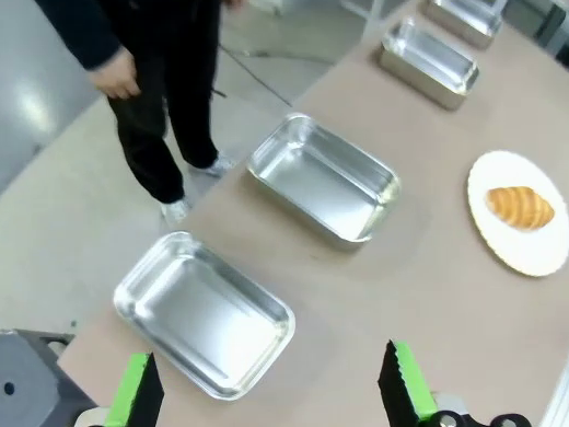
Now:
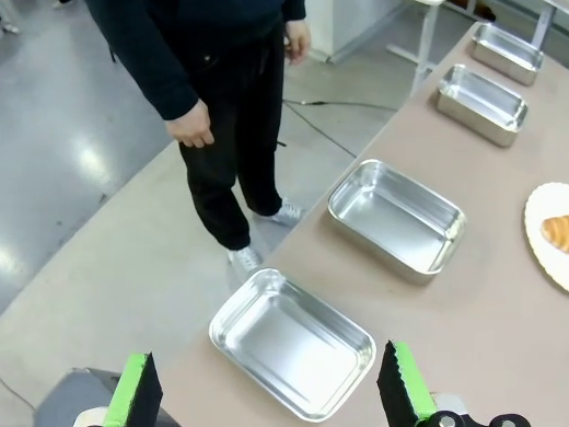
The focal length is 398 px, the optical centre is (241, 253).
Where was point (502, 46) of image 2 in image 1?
[458, 7]
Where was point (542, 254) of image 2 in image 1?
[484, 226]
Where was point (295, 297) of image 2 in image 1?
[211, 262]
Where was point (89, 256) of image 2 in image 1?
[22, 210]
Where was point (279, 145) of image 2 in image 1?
[218, 95]
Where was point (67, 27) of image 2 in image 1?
out of view
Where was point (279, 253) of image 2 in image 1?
[196, 213]
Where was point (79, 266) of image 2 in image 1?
[12, 221]
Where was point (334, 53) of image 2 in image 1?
[283, 4]
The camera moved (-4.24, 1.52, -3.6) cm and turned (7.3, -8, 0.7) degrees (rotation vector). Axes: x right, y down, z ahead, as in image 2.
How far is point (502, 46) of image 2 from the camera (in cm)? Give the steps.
In image 1: (458, 7)
Lens distortion: too large to triangulate
Estimated depth ≈ 74.7 cm
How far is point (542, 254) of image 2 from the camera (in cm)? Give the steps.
In image 1: (484, 226)
Lens distortion: too large to triangulate
Estimated depth ≈ 50.3 cm
